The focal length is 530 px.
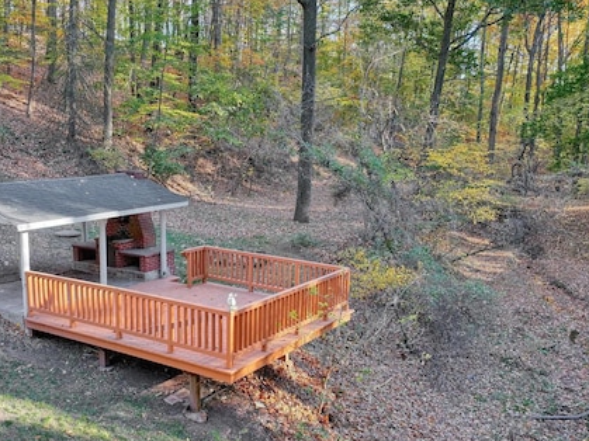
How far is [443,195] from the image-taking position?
44.3ft

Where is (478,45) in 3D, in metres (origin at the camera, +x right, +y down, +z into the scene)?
(9.94, -9.49, 29.90)

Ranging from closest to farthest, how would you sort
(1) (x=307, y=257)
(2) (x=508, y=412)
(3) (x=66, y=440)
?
(3) (x=66, y=440) → (2) (x=508, y=412) → (1) (x=307, y=257)

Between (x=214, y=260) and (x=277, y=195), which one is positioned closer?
(x=214, y=260)

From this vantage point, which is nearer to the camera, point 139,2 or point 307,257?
point 307,257

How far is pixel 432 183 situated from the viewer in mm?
14114

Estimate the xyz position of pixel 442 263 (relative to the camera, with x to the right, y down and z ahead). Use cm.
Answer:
(363, 107, 1344)

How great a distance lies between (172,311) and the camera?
23.0 ft

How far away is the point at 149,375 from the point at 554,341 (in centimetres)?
885

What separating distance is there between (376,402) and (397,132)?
843cm

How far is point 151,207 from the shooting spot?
33.5 feet

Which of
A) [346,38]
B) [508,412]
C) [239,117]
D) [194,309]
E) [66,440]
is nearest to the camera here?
[66,440]

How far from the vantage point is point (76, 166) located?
60.7 ft

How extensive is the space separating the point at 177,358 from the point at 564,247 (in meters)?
15.4

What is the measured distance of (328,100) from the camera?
64.0ft

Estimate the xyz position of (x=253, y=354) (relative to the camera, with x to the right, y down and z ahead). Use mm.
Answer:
(-553, 1801, 7111)

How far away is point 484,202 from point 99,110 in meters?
14.5

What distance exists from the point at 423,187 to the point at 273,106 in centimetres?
782

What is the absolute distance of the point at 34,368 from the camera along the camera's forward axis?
7.36 metres

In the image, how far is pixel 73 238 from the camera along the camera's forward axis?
13744 mm

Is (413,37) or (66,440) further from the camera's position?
(413,37)

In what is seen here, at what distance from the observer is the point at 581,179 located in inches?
883

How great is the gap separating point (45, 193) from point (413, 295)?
7790 mm
